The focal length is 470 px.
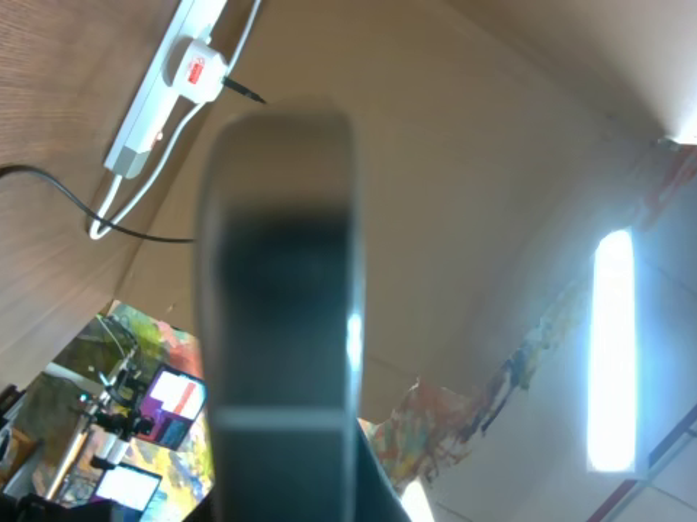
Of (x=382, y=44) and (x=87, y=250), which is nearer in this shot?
(x=87, y=250)

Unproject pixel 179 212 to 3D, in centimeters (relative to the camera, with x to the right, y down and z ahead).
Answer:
(-31.7, -9.1, 85.9)

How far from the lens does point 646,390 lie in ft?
8.714

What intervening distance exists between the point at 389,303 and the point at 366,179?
263mm

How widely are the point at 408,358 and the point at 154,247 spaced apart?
1.885 ft

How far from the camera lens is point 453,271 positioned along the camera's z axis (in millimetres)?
966

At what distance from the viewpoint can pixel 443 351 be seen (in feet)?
3.377

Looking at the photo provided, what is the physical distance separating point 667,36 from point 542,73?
27.5cm

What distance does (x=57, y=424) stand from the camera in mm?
2107

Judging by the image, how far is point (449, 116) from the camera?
85.4cm

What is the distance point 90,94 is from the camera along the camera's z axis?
326 mm

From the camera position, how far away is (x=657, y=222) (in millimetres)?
2708

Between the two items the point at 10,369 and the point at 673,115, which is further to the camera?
the point at 673,115

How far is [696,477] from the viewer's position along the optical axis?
2.538 meters

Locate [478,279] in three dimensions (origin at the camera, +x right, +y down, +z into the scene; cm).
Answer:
(26.1, 3.7, 97.6)

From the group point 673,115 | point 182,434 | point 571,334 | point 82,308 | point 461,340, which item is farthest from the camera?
point 571,334

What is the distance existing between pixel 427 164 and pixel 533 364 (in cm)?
238.0

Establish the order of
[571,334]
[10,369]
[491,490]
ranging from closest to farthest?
[10,369]
[571,334]
[491,490]

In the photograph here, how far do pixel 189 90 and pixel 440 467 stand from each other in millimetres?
3124

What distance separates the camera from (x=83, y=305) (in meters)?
0.678

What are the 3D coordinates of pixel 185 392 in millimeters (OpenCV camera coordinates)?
(-843, 677, 2359)

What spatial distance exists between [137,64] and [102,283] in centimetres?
45.3

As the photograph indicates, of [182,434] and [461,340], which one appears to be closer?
[461,340]
